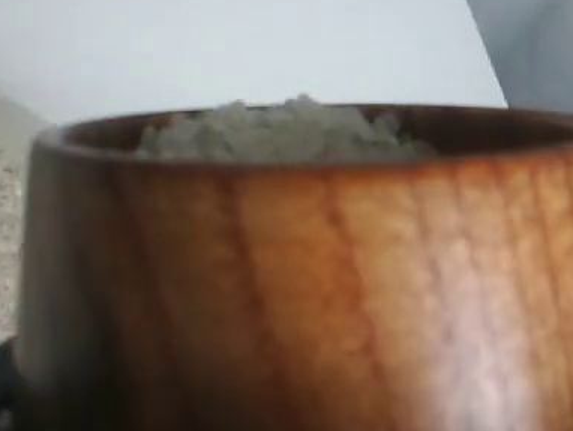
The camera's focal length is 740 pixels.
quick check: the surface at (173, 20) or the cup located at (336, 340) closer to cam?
cup located at (336, 340)

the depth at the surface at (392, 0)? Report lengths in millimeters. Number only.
462

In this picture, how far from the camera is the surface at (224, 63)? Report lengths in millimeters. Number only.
359

